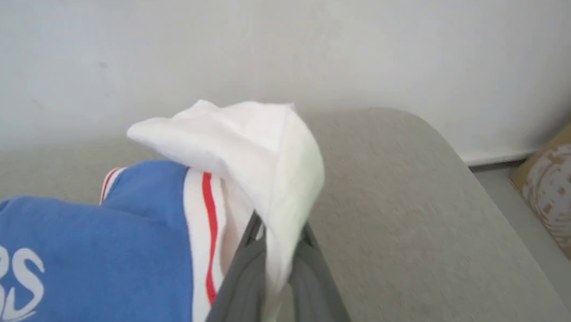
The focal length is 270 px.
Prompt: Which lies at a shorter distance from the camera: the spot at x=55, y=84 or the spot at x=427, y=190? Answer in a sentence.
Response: Of the two, the spot at x=55, y=84 and the spot at x=427, y=190, the one nearest the camera is the spot at x=427, y=190.

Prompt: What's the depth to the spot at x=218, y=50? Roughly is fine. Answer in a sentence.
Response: Seen from the camera, the spot at x=218, y=50 lies at a depth of 37 cm.

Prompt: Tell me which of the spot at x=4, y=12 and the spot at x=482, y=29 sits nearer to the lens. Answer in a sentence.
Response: In the depth comparison of the spot at x=4, y=12 and the spot at x=482, y=29, the closer one is the spot at x=4, y=12.

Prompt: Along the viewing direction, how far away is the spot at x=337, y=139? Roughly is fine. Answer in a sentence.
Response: Looking through the camera, the spot at x=337, y=139 is about 33 cm away.

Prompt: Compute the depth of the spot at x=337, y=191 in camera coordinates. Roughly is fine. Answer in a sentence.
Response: The distance between the lens and the spot at x=337, y=191 is 27 cm.

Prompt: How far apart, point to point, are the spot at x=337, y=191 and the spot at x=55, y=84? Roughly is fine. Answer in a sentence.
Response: The spot at x=337, y=191 and the spot at x=55, y=84 sit about 42 cm from each other.

